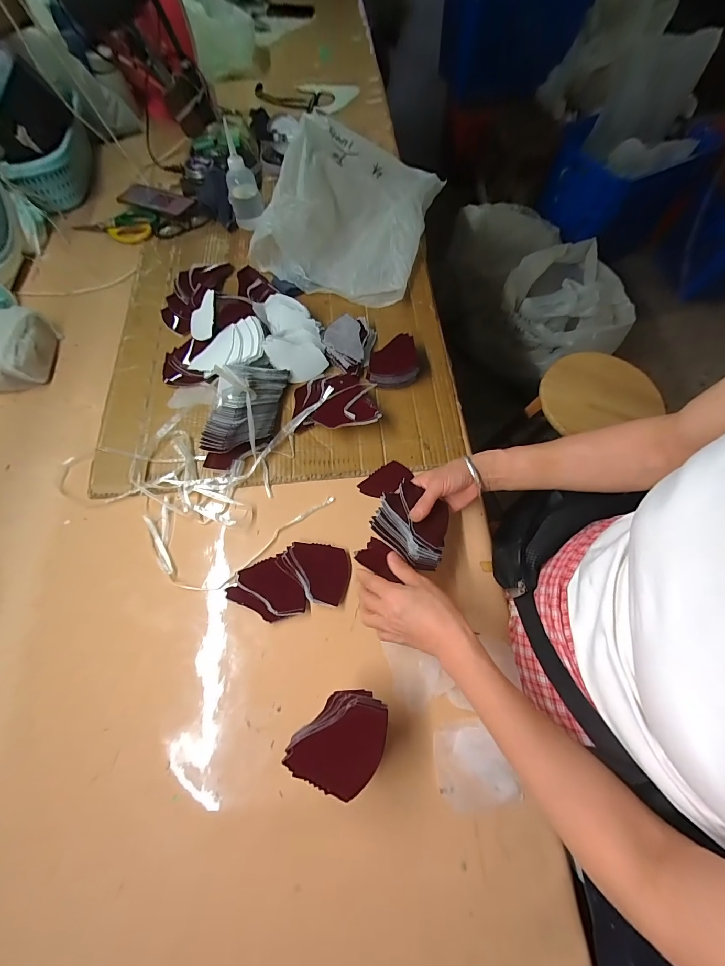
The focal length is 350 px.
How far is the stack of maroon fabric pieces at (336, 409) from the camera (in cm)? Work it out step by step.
Edges: (292, 417), (378, 408)
Real size ~ 14.4 cm
Size in pixels = sqrt((378 - 292)**2 + (417 - 408)**2) = 86 px
Depth = focal length * real size / size in pixels = 350 * 14.4 / 86 = 58.6 cm
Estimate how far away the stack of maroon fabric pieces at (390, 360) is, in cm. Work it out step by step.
Edges: (398, 334), (398, 387)
Real size ~ 9.4 cm
Size in pixels = 387 - 334 = 53 px
Depth = focal length * real size / size in pixels = 350 * 9.4 / 53 = 62.1 cm
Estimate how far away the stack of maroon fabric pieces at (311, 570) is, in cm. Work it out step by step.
Edges: (279, 564), (351, 564)
Real size ~ 10.1 cm
Size in pixels = 351 - 279 = 72 px
Depth = focal length * real size / size in pixels = 350 * 10.1 / 72 = 49.1 cm
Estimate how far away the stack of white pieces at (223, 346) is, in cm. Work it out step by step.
Edges: (188, 364), (265, 336)
Real size ~ 14.1 cm
Size in pixels = sqrt((265 - 188)**2 + (364 - 336)**2) = 82 px
Depth = focal length * real size / size in pixels = 350 * 14.1 / 82 = 60.2 cm
